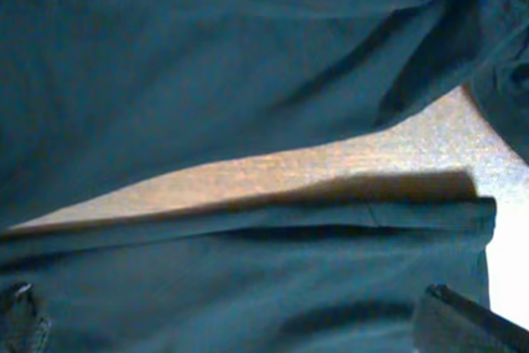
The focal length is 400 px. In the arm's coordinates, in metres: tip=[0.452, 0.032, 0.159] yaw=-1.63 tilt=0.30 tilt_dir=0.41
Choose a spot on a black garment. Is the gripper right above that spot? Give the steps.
Black garment: pixel (252, 295)
Where the gripper would land: (266, 173)
Error right in the image ≈ -0.007 m
Error up in the image ≈ -0.083 m
Image right, in the arm's axes = (cos(yaw), sin(yaw)) = (cos(-1.63), sin(-1.63)) = (-0.059, -0.998)
Image up, in the arm's axes = (-sin(yaw), cos(yaw)) = (0.998, -0.059)
Move = error right * image right + error up * image up = -0.007 * (-0.059, -0.998) + (-0.083) * (0.998, -0.059) = (-0.082, 0.012) m
Target = tip + move = (0.452, 0.032) + (-0.082, 0.012) = (0.370, 0.044) m
Length of the move = sqrt((-0.082)^2 + 0.012^2) = 0.083 m
Lined up (within 0.02 m)? 0.083 >= 0.02, so no
